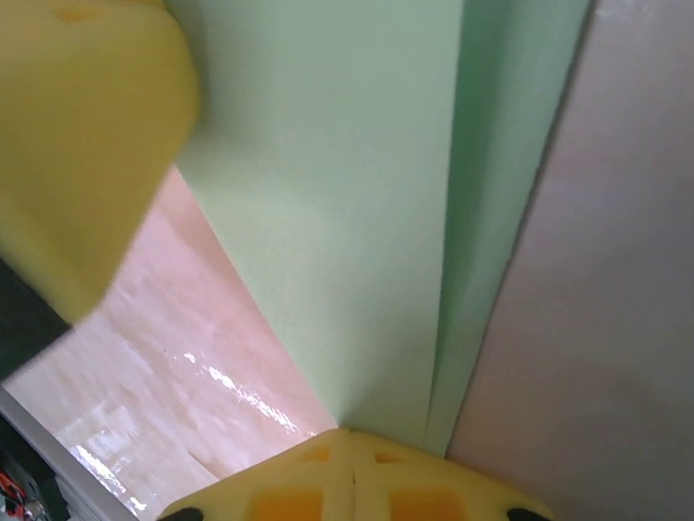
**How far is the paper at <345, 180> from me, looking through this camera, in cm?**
Estimated at 6.5 cm.

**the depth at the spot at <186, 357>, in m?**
I'd estimate 0.119 m.

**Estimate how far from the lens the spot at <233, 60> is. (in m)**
About 0.067 m.

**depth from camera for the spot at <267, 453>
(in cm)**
Depth: 11.3 cm.

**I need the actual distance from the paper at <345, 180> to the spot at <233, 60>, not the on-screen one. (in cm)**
approx 2.3 cm

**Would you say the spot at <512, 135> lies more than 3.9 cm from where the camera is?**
Yep.

